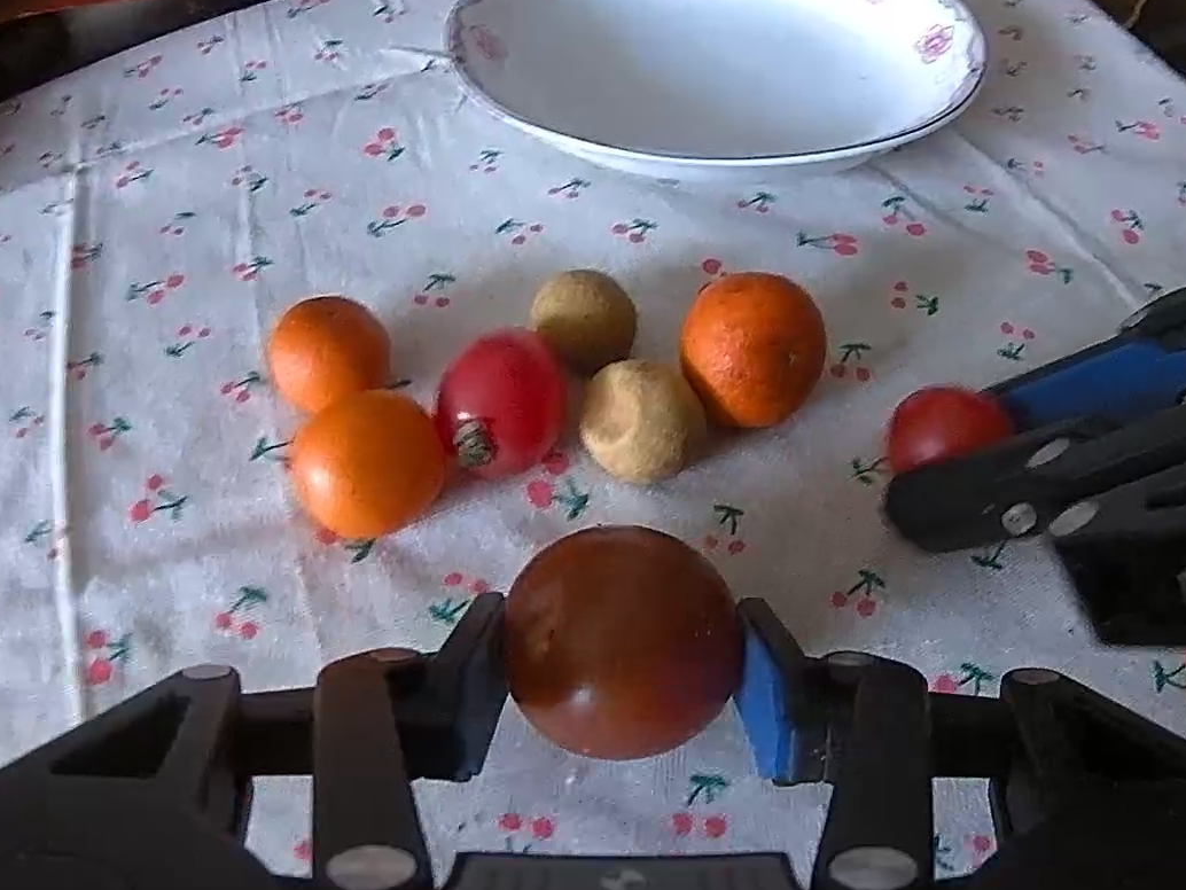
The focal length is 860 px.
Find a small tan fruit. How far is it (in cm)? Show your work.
Pixel: (644, 414)
Edges: (580, 422), (704, 422)
Size in pixels = 704 - 580 = 124 px
Physical size ~ 2.7 cm
Distance from the camera = focal length * physical size / size in pixels = 860 * 2.7 / 124 = 18.7 cm
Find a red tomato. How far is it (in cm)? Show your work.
Pixel: (502, 393)
Edges: (452, 455), (553, 353)
Size in pixels = sqrt((553 - 452)**2 + (455 - 353)**2) = 144 px
Physical size ~ 3.2 cm
Distance from the camera = focal length * physical size / size in pixels = 860 * 3.2 / 144 = 19.1 cm
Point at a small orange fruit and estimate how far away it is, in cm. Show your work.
Pixel: (751, 342)
Edges: (753, 273), (753, 427)
Size in pixels = 427 - 273 = 154 px
Physical size ~ 3.5 cm
Distance from the camera = focal length * physical size / size in pixels = 860 * 3.5 / 154 = 19.5 cm
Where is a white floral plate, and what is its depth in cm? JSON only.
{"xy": [669, 47], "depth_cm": 29.6}
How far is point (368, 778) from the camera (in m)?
0.07
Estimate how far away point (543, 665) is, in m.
0.13
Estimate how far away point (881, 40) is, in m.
0.29
